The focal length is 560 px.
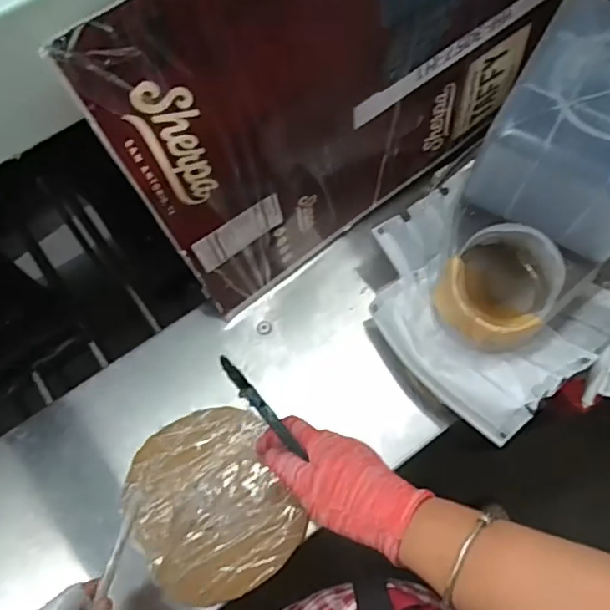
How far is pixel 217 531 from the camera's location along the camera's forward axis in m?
0.483

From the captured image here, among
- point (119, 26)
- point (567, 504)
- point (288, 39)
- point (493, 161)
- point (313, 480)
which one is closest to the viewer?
point (119, 26)

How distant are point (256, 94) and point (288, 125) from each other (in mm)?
39

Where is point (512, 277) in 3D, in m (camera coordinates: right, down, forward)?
(0.187, -0.024, 0.506)

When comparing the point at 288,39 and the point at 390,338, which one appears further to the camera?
the point at 390,338

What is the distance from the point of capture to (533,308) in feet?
1.576

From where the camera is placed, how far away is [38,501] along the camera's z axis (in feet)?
1.720

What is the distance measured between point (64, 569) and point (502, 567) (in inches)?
15.42

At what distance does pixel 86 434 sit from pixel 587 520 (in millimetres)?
1065

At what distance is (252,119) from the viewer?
1.246ft

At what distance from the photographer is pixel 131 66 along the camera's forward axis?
311 millimetres

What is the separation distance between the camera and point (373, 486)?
384mm

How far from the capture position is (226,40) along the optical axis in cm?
33.0

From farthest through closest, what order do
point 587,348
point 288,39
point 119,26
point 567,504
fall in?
point 567,504, point 587,348, point 288,39, point 119,26

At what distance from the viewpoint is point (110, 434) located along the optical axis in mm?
548

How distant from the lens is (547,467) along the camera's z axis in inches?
47.14

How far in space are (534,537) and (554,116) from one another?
28.3cm

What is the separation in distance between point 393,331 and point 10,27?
0.367 metres

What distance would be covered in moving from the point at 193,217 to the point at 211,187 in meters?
0.030

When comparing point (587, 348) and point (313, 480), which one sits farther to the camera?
point (587, 348)

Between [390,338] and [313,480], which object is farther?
[390,338]

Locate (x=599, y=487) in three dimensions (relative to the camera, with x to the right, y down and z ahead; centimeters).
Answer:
(60.2, 37.3, 115.0)

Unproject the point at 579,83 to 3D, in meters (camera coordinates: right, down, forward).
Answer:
(0.199, -0.161, 0.407)
